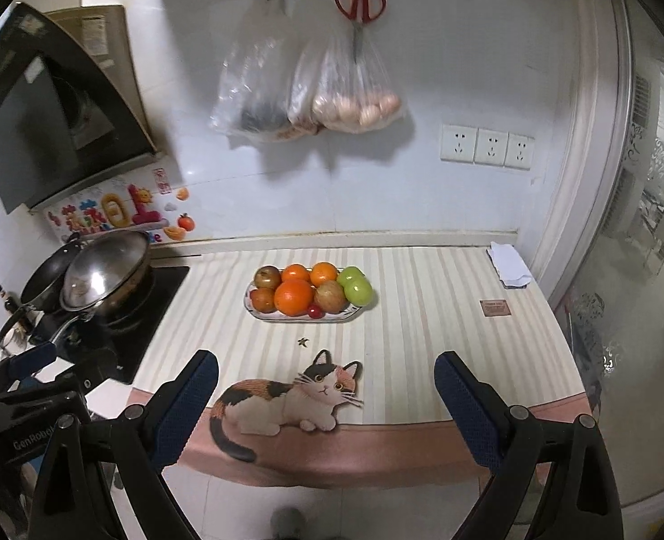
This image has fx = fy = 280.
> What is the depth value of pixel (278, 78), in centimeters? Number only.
40
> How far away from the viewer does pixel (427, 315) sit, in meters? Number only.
0.57
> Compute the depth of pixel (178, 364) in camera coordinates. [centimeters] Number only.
51
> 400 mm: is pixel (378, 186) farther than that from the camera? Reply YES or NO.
YES
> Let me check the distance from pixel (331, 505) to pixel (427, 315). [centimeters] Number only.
90
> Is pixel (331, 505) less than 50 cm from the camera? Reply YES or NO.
NO
